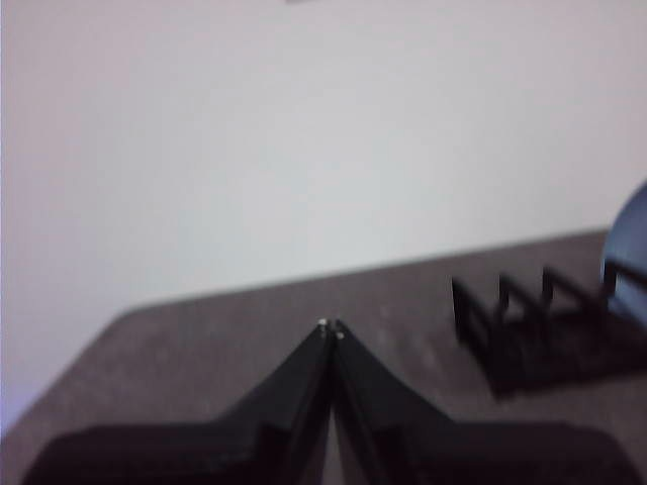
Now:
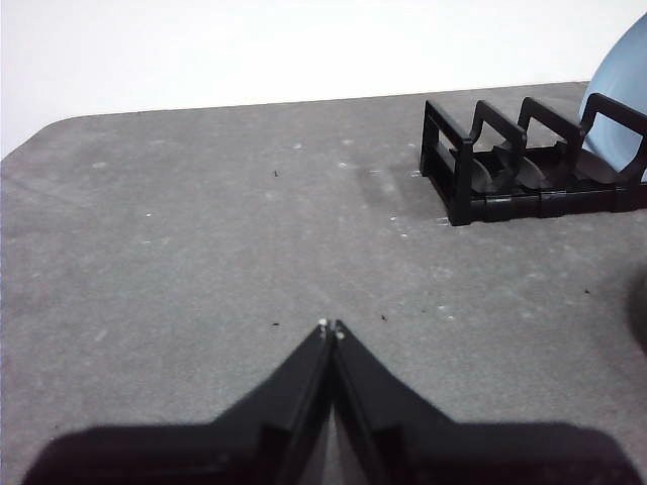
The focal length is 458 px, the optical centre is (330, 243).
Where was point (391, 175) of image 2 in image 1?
[430, 346]
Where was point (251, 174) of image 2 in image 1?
hidden
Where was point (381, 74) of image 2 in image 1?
[410, 242]
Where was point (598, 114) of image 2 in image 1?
[619, 277]
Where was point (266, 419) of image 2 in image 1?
on the gripper
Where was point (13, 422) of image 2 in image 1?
out of view
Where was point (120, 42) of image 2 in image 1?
[184, 240]
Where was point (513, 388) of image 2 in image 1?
out of view
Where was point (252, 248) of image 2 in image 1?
hidden
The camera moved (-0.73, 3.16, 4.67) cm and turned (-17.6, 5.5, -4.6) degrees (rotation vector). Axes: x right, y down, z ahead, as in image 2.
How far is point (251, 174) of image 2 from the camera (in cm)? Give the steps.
Same point in image 1: hidden, so can't triangulate
Depth ≈ 51.0 cm
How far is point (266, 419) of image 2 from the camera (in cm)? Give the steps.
Same point in image 1: it moves with the camera, so can't triangulate
Depth ≈ 7.9 cm
